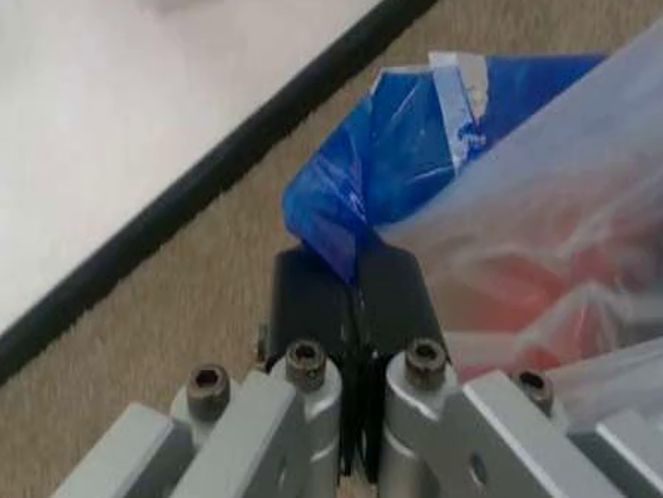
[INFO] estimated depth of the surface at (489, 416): 0.076 m
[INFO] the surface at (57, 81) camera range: 0.277 m
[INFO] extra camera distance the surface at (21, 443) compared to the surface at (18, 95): 0.165 m
